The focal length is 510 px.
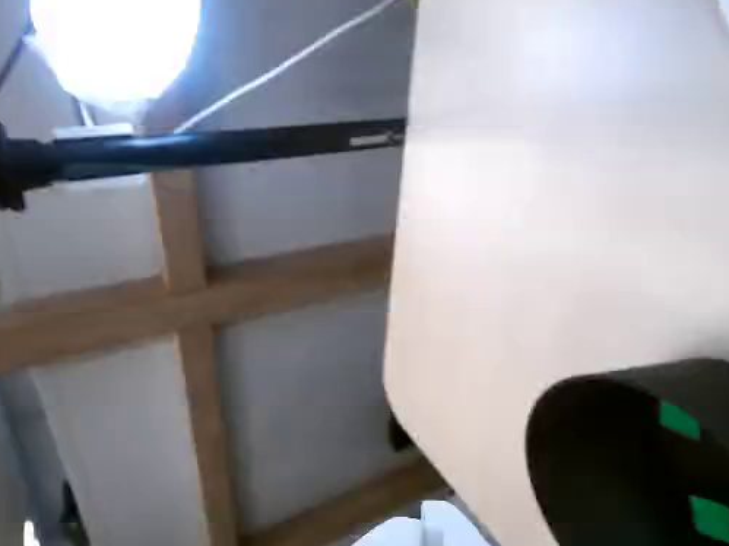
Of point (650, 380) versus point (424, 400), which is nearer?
point (650, 380)

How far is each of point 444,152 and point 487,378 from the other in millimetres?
169

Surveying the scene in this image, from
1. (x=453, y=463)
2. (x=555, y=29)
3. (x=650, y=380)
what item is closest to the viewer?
(x=650, y=380)

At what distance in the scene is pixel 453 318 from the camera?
0.404 meters

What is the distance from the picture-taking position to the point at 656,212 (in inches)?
11.02

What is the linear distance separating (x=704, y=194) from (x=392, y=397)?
12.08 inches

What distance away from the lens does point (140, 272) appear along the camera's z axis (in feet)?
2.022

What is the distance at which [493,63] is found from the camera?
1.102ft

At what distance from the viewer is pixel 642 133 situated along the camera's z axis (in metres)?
0.277

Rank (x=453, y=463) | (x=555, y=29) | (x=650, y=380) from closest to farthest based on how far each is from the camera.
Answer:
(x=650, y=380), (x=555, y=29), (x=453, y=463)

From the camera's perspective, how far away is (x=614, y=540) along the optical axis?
0.290m

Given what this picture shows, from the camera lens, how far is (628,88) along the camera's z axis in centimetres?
27.8

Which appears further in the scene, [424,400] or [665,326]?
[424,400]

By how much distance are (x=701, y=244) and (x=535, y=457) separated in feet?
0.438

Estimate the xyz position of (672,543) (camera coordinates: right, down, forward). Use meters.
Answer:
(0.166, 0.147, 0.291)

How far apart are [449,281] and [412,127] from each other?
12.0 centimetres

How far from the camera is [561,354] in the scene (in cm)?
33.9

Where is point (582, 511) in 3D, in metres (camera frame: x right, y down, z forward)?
(0.119, 0.133, 0.294)

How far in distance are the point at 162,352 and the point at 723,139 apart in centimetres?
60.2

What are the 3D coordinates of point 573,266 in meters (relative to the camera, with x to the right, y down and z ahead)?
(0.122, -0.003, 0.320)

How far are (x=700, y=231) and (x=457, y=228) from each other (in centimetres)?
14.8

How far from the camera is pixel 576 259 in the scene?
12.52 inches
